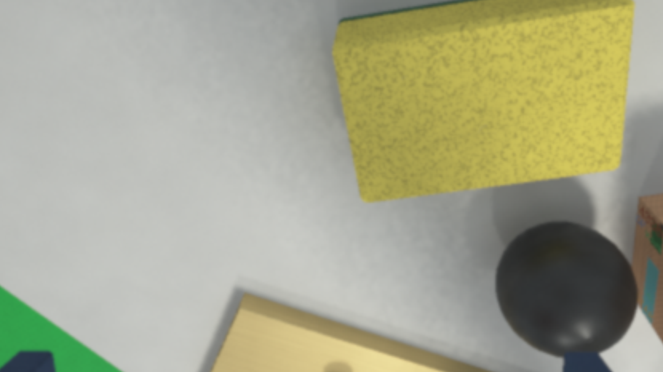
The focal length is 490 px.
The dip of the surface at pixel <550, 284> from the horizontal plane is 52°.
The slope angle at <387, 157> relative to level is 0°.
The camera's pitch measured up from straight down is 31°.
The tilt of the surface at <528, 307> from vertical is 39°.
